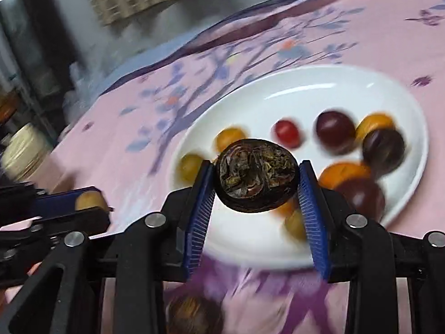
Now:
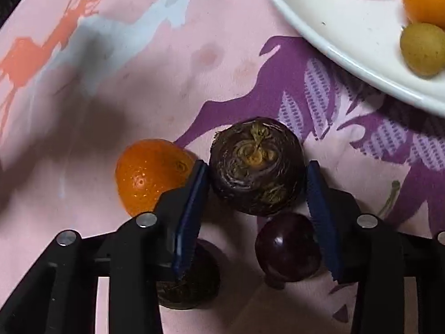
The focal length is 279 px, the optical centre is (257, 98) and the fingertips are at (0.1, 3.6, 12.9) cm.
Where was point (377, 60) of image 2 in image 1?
[263, 245]
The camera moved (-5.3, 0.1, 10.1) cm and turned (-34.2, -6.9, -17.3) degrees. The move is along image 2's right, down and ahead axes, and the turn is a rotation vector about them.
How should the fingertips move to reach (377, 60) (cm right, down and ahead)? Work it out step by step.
In image 1: (263, 245)
Lens distortion: too large to triangulate
Depth ~ 13.6 cm
Right of the camera ~ 6.3 cm
Down from the camera ~ -2.0 cm
Offset = (right, down, depth) - fingertips = (6.3, -2.0, 13.6) - (0.1, 3.6, 12.9) = (6.2, -5.6, 0.7) cm
Would closing now pinch that exact spot? no
